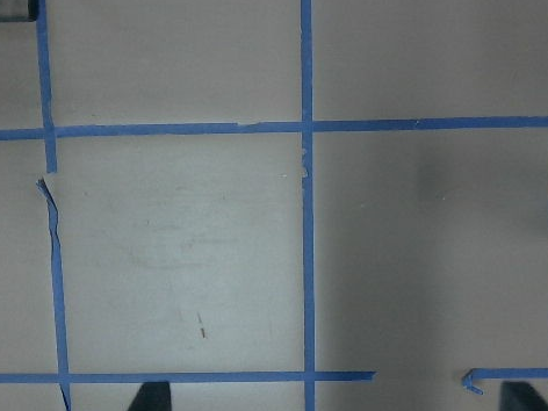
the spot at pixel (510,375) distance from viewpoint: 51.0 centimetres.
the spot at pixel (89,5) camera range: 49.2 centimetres.
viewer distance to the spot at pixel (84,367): 53.1 centimetres.
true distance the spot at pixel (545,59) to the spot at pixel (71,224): 46.3 centimetres.
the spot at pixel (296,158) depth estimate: 49.8 centimetres.
